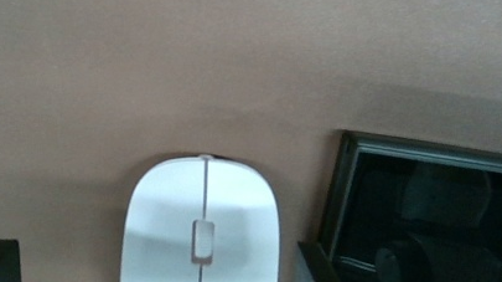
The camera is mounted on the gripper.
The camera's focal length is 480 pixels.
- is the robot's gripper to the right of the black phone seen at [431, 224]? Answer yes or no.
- No.
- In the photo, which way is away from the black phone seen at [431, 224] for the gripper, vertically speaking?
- Down.
